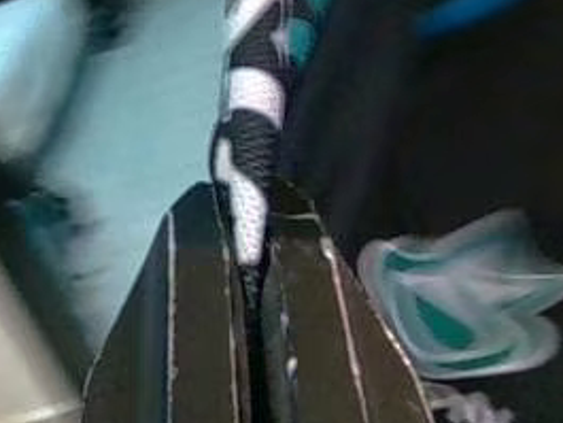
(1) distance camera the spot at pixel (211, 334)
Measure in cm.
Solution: about 7.6 cm
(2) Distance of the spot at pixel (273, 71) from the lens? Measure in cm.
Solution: about 9.8 cm
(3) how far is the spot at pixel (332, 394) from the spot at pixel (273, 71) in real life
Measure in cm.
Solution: about 3.9 cm
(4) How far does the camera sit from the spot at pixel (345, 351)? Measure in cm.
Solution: about 7.8 cm
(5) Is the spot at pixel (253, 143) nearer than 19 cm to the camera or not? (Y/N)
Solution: Y
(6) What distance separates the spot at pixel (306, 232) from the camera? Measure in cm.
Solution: about 8.8 cm
